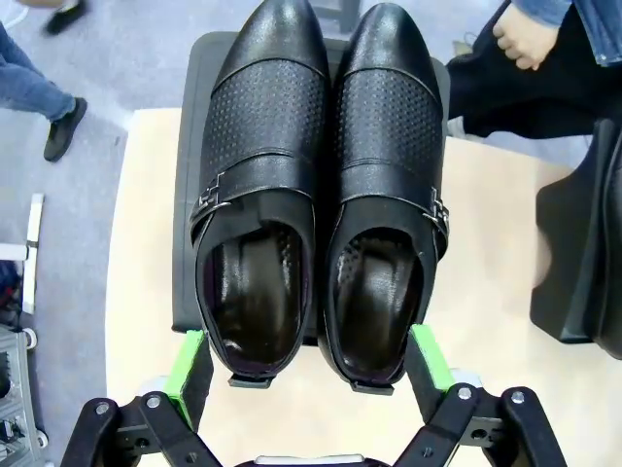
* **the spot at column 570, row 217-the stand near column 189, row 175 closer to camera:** the stand near column 189, row 175
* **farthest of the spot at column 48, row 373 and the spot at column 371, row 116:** the spot at column 48, row 373
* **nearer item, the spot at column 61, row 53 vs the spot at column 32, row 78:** the spot at column 32, row 78
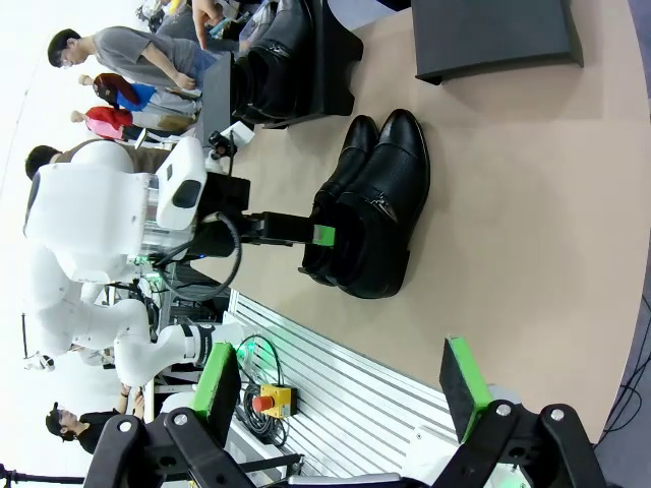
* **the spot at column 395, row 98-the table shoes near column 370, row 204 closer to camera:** the table shoes near column 370, row 204
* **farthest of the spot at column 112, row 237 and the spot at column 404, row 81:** the spot at column 404, row 81
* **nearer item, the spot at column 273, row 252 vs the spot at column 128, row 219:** the spot at column 128, row 219
